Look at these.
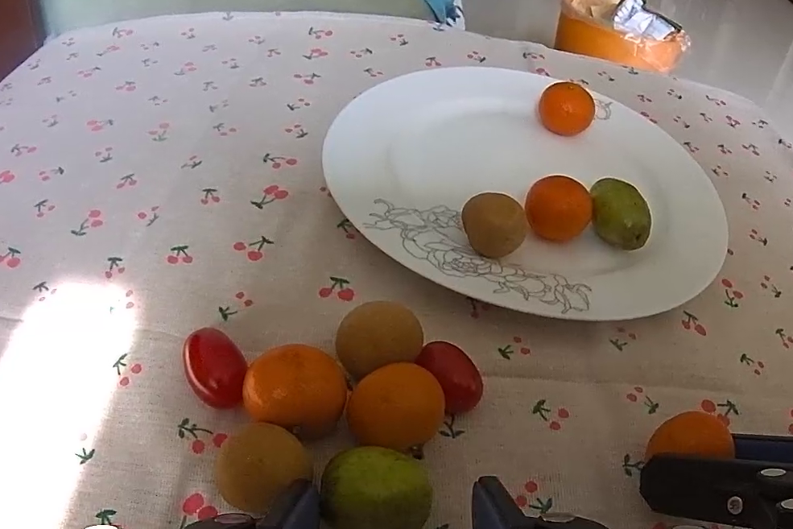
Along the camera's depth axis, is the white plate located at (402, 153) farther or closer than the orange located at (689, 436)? Farther
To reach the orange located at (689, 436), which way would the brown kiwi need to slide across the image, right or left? Right
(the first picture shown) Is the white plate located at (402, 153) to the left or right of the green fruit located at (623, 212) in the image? Left
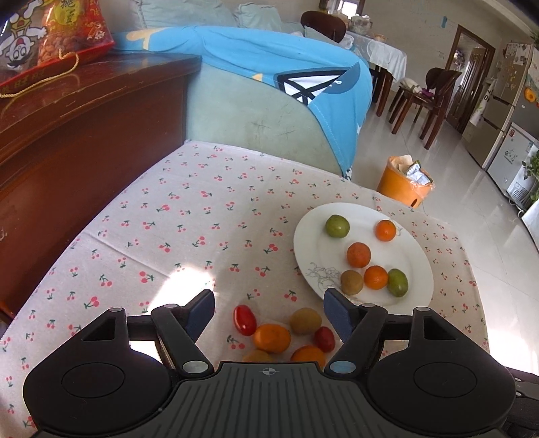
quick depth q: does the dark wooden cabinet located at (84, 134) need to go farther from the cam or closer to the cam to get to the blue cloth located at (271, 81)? Farther
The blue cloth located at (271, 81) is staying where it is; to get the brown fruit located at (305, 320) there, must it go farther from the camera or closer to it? Farther
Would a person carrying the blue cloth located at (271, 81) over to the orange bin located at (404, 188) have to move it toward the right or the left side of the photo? Right
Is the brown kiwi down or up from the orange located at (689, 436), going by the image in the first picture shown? Up
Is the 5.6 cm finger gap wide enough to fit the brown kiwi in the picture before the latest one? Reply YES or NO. YES
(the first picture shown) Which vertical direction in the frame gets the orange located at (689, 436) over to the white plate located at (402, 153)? Up
